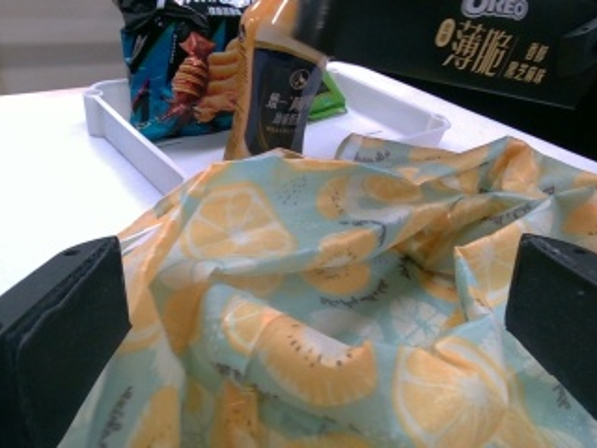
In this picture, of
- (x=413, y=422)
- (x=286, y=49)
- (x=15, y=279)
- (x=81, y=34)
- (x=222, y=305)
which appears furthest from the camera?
(x=81, y=34)

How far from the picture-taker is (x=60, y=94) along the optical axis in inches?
15.80

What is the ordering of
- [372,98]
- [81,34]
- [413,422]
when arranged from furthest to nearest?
[81,34]
[372,98]
[413,422]

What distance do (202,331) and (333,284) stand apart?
0.123 metres

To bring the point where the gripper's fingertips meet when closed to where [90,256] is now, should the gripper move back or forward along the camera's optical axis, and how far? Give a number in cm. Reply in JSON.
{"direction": "back", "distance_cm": 3.7}

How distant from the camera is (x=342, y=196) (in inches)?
7.69

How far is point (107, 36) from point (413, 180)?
157.7cm

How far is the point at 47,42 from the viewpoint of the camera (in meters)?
1.293

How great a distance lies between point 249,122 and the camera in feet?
0.891

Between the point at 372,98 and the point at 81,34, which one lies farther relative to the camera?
the point at 81,34

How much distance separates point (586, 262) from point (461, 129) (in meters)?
0.489

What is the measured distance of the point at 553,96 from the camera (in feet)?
0.786

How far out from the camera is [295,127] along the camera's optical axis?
27.4 cm

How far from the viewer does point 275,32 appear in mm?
234

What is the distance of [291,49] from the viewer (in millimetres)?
237

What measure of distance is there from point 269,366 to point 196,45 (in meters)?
0.283

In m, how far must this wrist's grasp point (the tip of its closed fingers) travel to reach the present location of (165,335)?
0.053

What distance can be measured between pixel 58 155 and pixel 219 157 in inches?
5.04

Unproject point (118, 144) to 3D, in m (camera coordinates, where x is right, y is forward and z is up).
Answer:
(-0.148, 0.324, 0.065)

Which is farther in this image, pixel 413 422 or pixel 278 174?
pixel 278 174

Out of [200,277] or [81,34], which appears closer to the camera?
[200,277]

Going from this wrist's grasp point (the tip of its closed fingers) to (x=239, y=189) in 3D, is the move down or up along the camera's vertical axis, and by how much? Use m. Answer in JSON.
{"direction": "up", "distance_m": 0.022}

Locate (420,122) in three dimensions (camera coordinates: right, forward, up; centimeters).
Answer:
(13.6, 46.2, 11.4)

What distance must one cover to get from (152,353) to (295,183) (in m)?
0.096

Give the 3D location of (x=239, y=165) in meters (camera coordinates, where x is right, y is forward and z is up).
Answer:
(-0.024, 0.164, 0.024)

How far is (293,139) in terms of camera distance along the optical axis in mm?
279

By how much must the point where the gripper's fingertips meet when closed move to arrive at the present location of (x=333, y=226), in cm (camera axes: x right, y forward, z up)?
(1.2, 7.2, 0.6)
